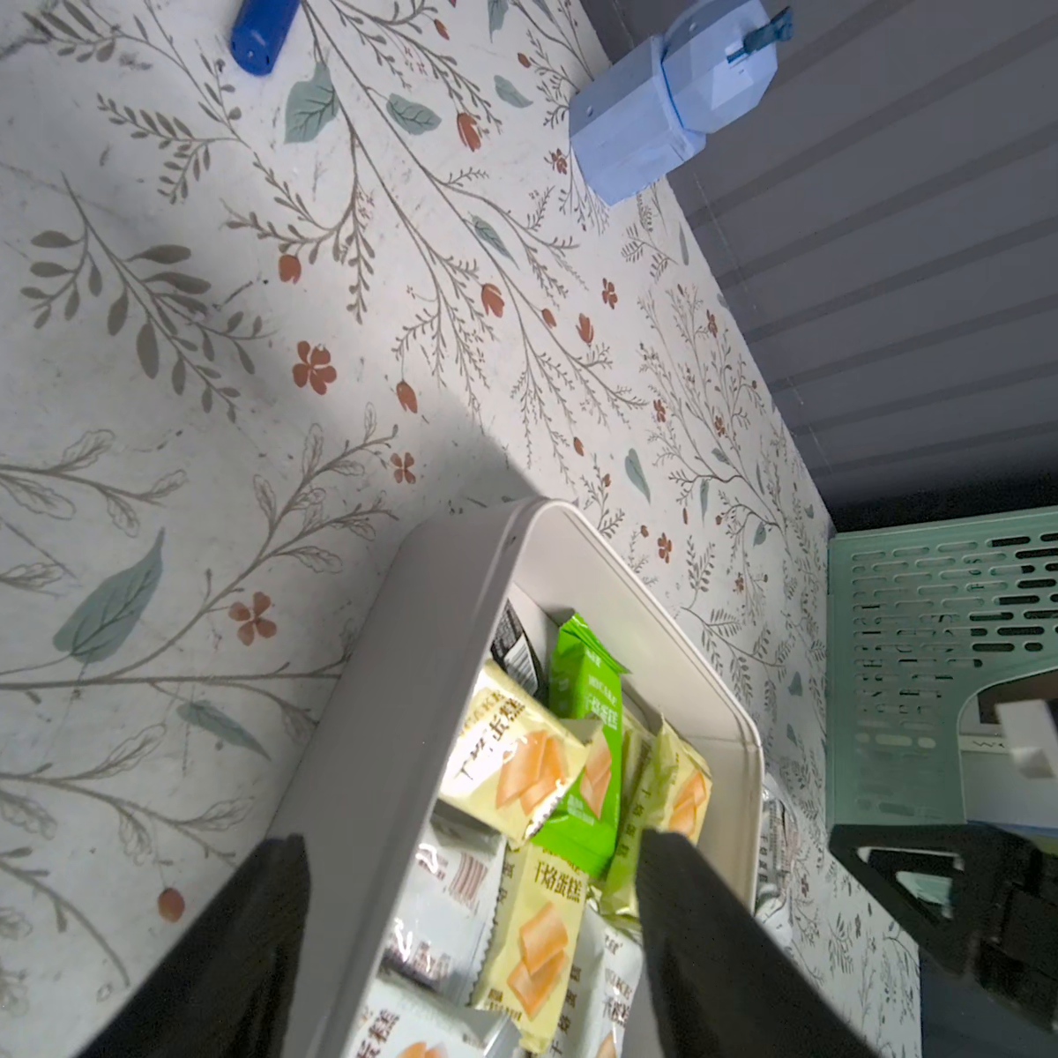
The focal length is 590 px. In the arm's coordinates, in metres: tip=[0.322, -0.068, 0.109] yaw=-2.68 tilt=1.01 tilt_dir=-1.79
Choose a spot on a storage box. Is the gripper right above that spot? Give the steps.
Storage box: pixel (356, 799)
Going straight down, the gripper lands at: (218, 795)
Gap right in the image ≈ 0.021 m
Gap up in the image ≈ 0.001 m
Image right, in the arm's axes = (cos(yaw), sin(yaw)) = (cos(-2.68), sin(-2.68)) = (-0.895, -0.445)
Image up, in the arm's axes = (-sin(yaw), cos(yaw)) = (0.445, -0.895)
Move = gap right * image right + gap up * image up = 0.021 * (-0.895, -0.445) + 0.001 * (0.445, -0.895) = (-0.018, -0.010) m
Goal = tip + move = (0.322, -0.068) + (-0.018, -0.010) = (0.304, -0.078) m
Length of the move = sqrt((-0.018)^2 + (-0.010)^2) = 0.021 m
Lined up (within 0.02 m)? 0.021 >= 0.02, so no
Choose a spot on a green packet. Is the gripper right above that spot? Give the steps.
Green packet: pixel (585, 689)
Going straight down, the gripper lands at: (218, 795)
Gap right in the image ≈ 0.138 m
Gap up in the image ≈ 0.025 m
Image right, in the arm's axes = (cos(yaw), sin(yaw)) = (cos(-2.68), sin(-2.68)) = (-0.895, -0.445)
Image up, in the arm's axes = (-sin(yaw), cos(yaw)) = (0.445, -0.895)
Move = gap right * image right + gap up * image up = 0.138 * (-0.895, -0.445) + 0.025 * (0.445, -0.895) = (-0.112, -0.084) m
Goal = tip + move = (0.322, -0.068) + (-0.112, -0.084) = (0.210, -0.152) m
Length of the move = sqrt((-0.112)^2 + (-0.084)^2) = 0.140 m
Lined up (within 0.02 m)? 0.140 >= 0.02, so no
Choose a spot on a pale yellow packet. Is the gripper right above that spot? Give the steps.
Pale yellow packet: pixel (515, 762)
Going straight down, the gripper lands at: (218, 795)
Gap right in the image ≈ 0.082 m
Gap up in the image ≈ 0.004 m
Image right, in the arm's axes = (cos(yaw), sin(yaw)) = (cos(-2.68), sin(-2.68)) = (-0.895, -0.445)
Image up, in the arm's axes = (-sin(yaw), cos(yaw)) = (0.445, -0.895)
Move = gap right * image right + gap up * image up = 0.082 * (-0.895, -0.445) + 0.004 * (0.445, -0.895) = (-0.072, -0.040) m
Goal = tip + move = (0.322, -0.068) + (-0.072, -0.040) = (0.250, -0.108) m
Length of the move = sqrt((-0.072)^2 + (-0.040)^2) = 0.082 m
Lined up (within 0.02 m)? 0.082 >= 0.02, so no
